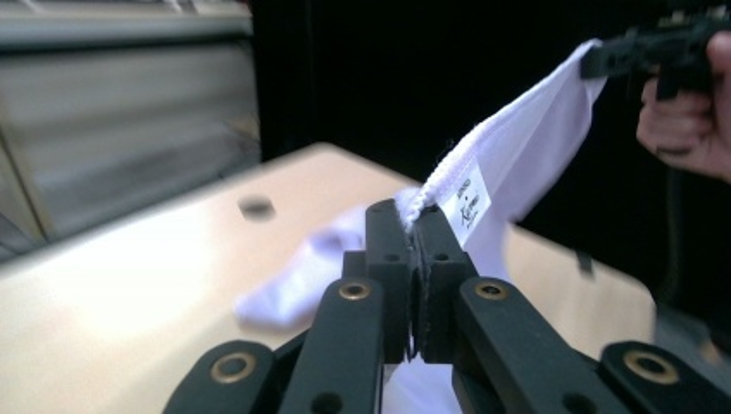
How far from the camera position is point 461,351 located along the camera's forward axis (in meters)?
0.07

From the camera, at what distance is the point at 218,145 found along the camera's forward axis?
6.887 feet

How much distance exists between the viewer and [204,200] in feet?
1.82

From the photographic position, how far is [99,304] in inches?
15.03

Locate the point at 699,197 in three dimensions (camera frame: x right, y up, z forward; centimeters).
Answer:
(94.4, 2.8, 105.1)

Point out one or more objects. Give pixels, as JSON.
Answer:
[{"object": "label", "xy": [473, 202]}]

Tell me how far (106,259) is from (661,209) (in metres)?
1.32

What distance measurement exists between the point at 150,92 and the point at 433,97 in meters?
1.09

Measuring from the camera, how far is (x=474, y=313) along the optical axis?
63mm

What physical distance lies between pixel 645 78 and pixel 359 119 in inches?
44.08

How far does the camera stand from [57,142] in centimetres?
124.9

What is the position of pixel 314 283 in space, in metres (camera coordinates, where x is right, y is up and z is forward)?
(-0.061, -0.090, 0.443)

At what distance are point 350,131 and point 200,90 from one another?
735 mm

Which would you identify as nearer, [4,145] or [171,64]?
[4,145]

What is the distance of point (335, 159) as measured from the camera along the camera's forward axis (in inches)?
28.56

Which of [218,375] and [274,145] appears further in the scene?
[274,145]

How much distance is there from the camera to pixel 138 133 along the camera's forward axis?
1.48 metres
